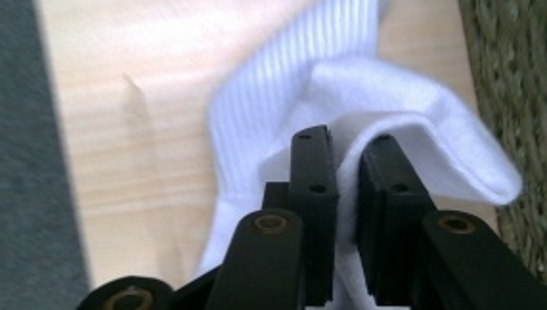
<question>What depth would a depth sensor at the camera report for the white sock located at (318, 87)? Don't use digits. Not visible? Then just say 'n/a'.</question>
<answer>fifteen centimetres</answer>
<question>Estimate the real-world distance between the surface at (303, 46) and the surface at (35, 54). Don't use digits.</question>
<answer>eighty-one centimetres</answer>
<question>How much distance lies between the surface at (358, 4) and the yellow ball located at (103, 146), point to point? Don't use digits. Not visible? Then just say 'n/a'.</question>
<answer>n/a</answer>
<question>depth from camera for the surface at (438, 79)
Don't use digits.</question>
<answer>eighteen centimetres</answer>
